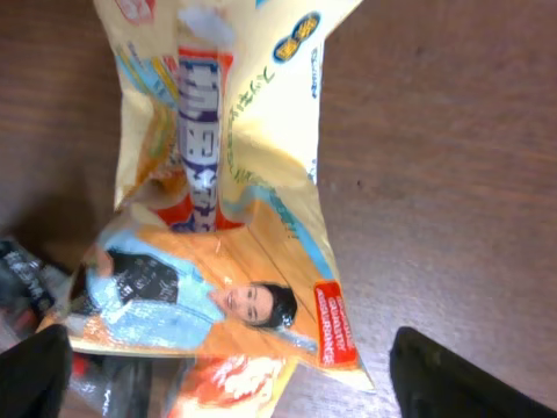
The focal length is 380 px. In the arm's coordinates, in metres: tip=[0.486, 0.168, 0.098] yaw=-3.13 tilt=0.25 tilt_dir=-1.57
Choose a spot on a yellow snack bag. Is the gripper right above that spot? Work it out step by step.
Yellow snack bag: pixel (207, 282)
Going straight down, the gripper lands at: (228, 300)
Error right in the image ≈ -0.007 m
Error up in the image ≈ 0.005 m
Image right, in the arm's axes = (cos(yaw), sin(yaw)) = (cos(-3.13), sin(-3.13)) = (-1.000, -0.012)
Image up, in the arm's axes = (-sin(yaw), cos(yaw)) = (0.012, -1.000)
Move = error right · image right + error up · image up = -0.007 · (-1.000, -0.012) + 0.005 · (0.012, -1.000) = (0.007, -0.005) m
Target = tip + move = (0.486, 0.168) + (0.007, -0.005) = (0.493, 0.163) m
Length of the move = √(0.007² + (-0.005)²) = 0.009 m
Lined up (within 0.02 m)? 0.009 < 0.02, so yes
